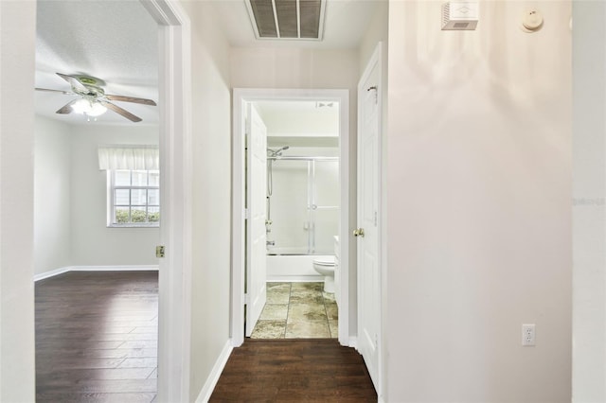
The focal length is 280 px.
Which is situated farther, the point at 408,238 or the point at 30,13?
the point at 408,238

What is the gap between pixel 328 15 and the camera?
191cm

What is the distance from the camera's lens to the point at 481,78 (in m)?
1.46

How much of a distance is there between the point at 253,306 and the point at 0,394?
6.89 ft

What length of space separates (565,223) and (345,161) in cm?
142

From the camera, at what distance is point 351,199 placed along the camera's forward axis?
2334 millimetres

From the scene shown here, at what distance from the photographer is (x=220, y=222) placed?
202 centimetres

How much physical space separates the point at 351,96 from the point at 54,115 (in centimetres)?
465

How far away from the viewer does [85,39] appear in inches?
86.7

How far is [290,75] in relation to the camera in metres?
2.33

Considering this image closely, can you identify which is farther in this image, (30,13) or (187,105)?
(187,105)

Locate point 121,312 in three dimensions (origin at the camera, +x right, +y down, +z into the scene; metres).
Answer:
(-1.98, 1.22, 3.04)

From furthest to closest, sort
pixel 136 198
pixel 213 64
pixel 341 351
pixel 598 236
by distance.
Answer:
pixel 136 198, pixel 341 351, pixel 213 64, pixel 598 236

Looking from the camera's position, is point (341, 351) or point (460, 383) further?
point (341, 351)

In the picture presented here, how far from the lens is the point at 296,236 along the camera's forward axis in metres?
4.84

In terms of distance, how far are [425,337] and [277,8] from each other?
7.11ft

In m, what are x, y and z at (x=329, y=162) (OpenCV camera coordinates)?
(0.47, -0.68, 4.80)

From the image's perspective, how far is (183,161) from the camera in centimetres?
140

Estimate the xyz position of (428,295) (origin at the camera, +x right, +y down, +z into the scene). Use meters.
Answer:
(0.66, 0.50, 1.47)

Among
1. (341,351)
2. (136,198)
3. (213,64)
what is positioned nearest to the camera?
(213,64)

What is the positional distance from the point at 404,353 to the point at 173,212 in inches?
54.8

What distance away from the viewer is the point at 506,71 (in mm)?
1462

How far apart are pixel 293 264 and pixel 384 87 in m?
3.14
